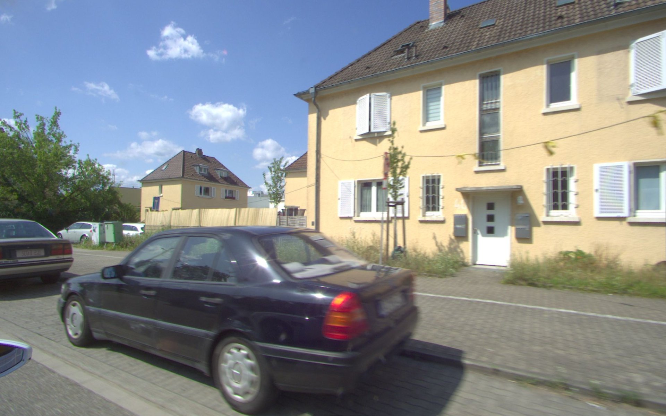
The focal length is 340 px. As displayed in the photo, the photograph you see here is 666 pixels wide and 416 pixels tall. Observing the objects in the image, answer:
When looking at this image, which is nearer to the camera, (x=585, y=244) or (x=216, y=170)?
(x=585, y=244)

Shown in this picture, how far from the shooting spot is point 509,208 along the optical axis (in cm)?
999

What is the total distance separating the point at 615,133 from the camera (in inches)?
339

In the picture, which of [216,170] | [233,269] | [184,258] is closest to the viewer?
[184,258]

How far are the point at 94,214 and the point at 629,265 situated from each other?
1536 inches

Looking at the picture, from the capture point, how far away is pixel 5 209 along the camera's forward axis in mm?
28161

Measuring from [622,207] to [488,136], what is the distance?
3.77m

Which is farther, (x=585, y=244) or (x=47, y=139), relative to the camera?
(x=47, y=139)

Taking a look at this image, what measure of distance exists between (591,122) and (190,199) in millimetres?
40507

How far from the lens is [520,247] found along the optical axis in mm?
9693

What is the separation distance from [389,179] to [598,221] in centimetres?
542

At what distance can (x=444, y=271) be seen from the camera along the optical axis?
27.7ft

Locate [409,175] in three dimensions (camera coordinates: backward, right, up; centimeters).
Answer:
(-1140, 253, 124)

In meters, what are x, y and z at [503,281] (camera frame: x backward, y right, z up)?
(-7.51, 3.75, -1.43)

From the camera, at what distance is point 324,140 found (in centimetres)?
1347

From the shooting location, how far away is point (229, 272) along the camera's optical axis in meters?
4.84

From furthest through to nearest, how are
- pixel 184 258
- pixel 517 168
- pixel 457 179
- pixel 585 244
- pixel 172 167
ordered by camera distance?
pixel 172 167
pixel 457 179
pixel 517 168
pixel 585 244
pixel 184 258

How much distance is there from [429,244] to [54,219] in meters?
33.7

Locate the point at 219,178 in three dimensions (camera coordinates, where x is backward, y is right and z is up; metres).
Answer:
(-46.09, -15.45, 4.69)

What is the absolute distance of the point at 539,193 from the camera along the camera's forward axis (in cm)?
947

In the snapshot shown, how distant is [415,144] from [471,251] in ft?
12.4

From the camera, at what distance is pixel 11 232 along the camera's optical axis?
26.0 ft

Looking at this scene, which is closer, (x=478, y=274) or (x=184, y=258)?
(x=184, y=258)
